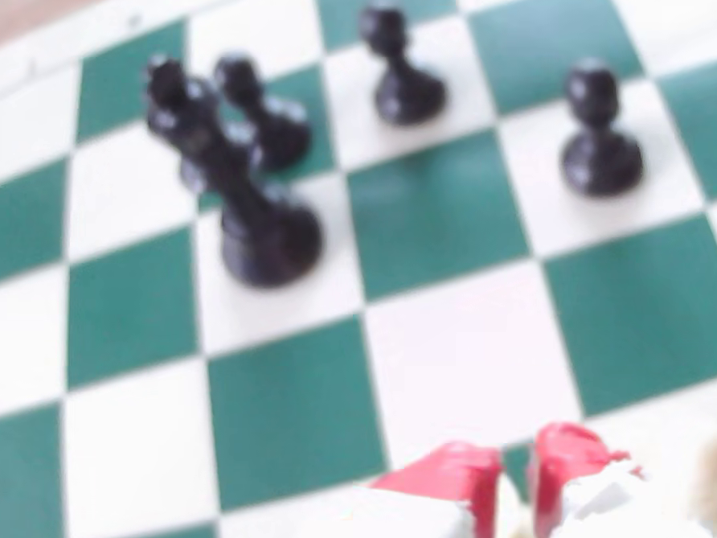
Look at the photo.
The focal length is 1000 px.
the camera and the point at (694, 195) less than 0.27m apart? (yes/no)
Yes.

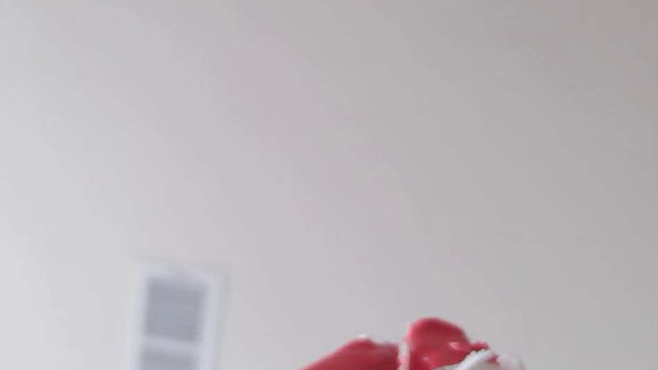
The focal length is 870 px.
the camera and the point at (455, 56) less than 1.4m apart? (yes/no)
Yes.

